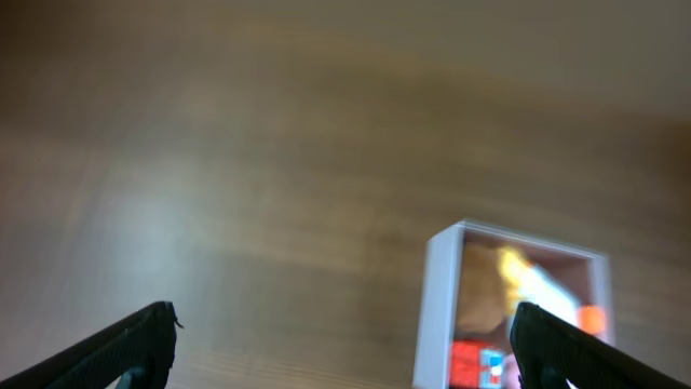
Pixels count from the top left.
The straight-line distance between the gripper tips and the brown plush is fourteen inches.
